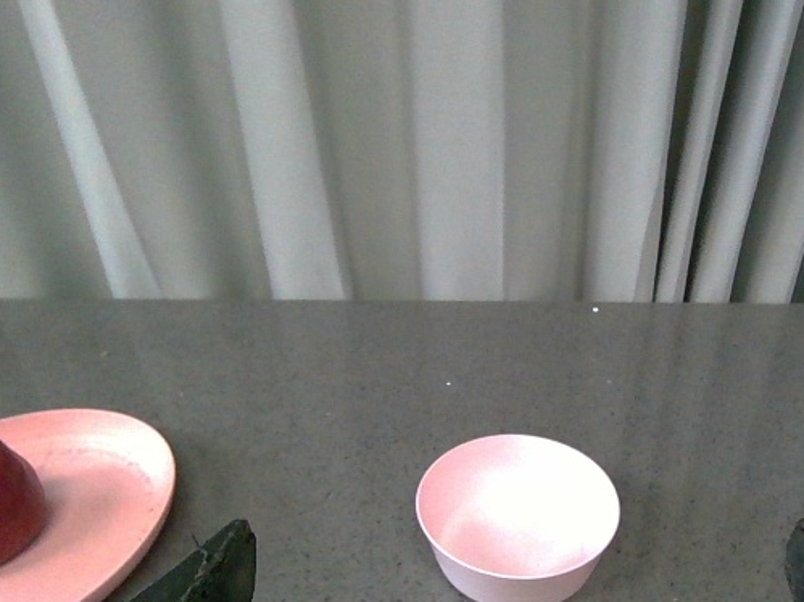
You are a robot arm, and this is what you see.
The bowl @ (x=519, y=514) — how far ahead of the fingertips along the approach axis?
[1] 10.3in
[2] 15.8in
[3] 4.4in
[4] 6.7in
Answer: [1]
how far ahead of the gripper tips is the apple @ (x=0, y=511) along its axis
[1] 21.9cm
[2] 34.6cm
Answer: [1]
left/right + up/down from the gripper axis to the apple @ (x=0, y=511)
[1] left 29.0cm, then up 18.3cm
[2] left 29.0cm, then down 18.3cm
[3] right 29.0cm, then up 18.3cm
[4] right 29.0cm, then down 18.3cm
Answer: [2]
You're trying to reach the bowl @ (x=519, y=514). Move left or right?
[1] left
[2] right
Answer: [2]
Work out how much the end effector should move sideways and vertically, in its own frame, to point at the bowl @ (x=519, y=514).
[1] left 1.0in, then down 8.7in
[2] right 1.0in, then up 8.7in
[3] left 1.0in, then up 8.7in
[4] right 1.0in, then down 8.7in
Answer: [4]
